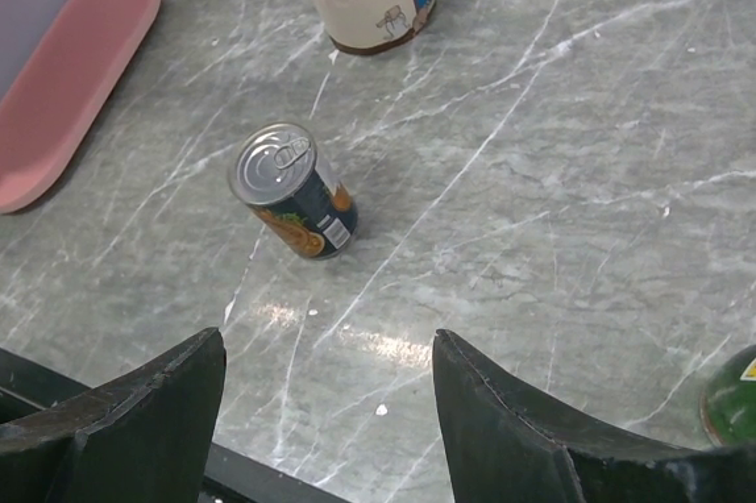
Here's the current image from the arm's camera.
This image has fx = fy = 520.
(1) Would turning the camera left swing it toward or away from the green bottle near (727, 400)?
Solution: away from
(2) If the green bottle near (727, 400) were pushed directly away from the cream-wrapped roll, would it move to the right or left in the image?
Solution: right
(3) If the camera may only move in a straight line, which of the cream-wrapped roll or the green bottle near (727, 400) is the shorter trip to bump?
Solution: the green bottle
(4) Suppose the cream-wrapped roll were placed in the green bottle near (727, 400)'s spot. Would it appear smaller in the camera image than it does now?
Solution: no
